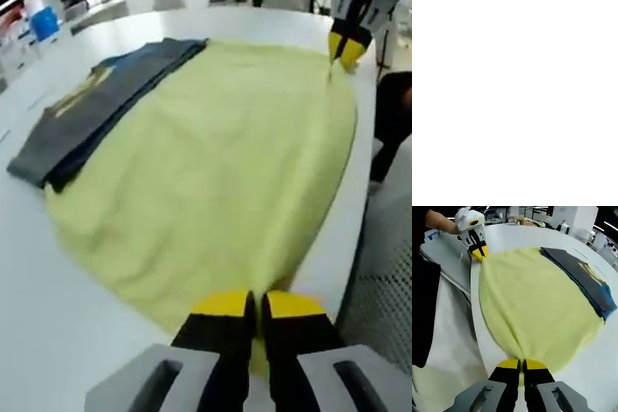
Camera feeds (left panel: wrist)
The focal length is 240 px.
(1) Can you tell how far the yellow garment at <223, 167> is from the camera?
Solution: 0.172 m
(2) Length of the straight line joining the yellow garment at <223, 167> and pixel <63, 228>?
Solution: 0.139 m
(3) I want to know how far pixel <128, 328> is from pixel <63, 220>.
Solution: 0.104 m
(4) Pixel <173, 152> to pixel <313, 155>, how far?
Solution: 0.110 m
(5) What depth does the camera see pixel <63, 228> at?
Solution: 0.169 m
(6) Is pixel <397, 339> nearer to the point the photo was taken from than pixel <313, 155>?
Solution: yes
